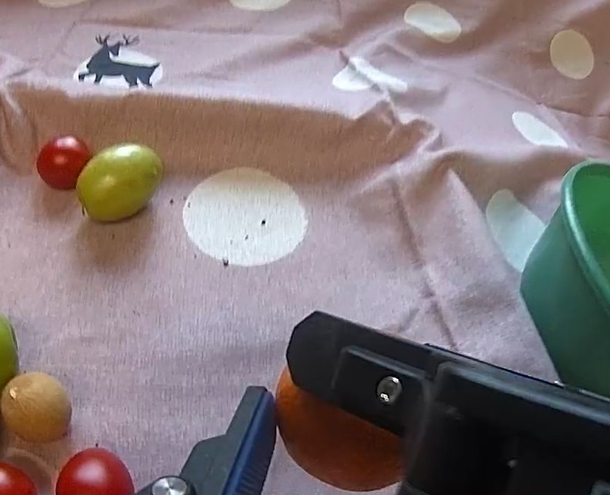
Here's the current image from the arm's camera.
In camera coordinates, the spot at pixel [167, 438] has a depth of 16 centimetres.
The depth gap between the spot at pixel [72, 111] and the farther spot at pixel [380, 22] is 21 centimetres.
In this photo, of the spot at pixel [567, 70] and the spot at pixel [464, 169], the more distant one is the spot at pixel [567, 70].
